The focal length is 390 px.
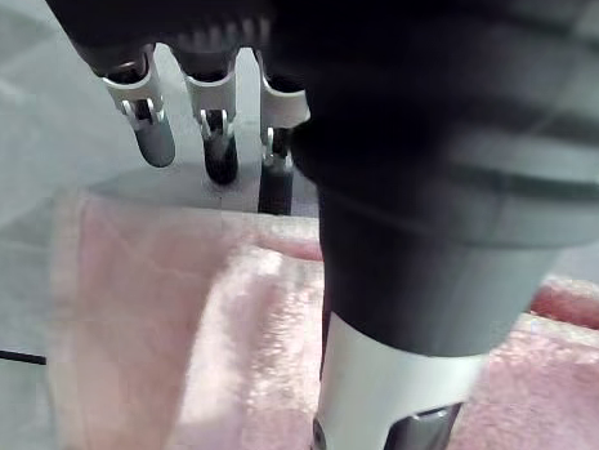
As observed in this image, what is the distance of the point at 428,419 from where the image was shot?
0.226 ft

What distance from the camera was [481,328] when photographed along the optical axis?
61 mm

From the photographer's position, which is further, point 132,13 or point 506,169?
point 132,13

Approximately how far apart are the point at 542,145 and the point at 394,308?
0.098 feet

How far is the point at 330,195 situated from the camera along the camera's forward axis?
57 millimetres

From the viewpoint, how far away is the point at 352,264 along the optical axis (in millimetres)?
60

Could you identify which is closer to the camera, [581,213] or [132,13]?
[581,213]

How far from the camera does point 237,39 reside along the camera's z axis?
0.078 metres

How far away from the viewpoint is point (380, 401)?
67 mm

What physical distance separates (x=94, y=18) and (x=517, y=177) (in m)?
0.084

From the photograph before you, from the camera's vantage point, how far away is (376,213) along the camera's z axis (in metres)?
0.054

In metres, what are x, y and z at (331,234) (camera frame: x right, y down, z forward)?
(0.005, 0.001, 0.061)

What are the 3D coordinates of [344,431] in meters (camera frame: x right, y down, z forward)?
(0.009, 0.039, 0.074)

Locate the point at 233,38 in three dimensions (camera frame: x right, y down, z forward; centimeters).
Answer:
(-1.3, -3.7, 7.7)

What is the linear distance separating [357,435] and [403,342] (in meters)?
0.024

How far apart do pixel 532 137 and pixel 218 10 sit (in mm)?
56

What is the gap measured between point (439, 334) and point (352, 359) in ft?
0.050

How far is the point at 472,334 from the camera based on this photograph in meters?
0.062

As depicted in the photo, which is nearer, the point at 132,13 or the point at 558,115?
the point at 558,115

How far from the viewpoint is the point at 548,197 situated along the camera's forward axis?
51mm

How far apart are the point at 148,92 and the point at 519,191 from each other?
0.117m
